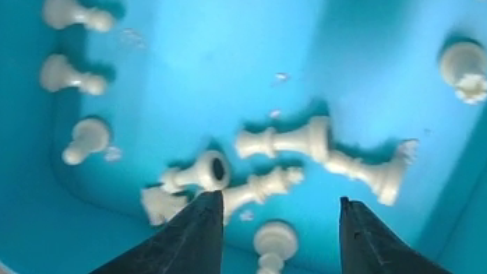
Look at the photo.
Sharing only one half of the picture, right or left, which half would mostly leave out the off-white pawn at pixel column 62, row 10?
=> right
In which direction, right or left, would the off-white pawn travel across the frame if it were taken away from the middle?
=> left
